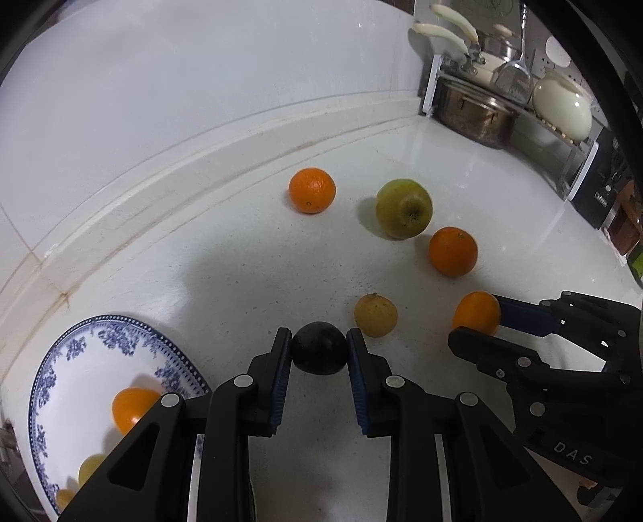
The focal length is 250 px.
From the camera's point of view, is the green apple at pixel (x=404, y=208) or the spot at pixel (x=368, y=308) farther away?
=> Looks like the green apple at pixel (x=404, y=208).
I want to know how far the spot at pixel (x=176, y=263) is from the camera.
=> I'd estimate 0.182 metres.
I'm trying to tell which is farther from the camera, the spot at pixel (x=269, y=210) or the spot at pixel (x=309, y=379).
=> The spot at pixel (x=269, y=210) is deeper.
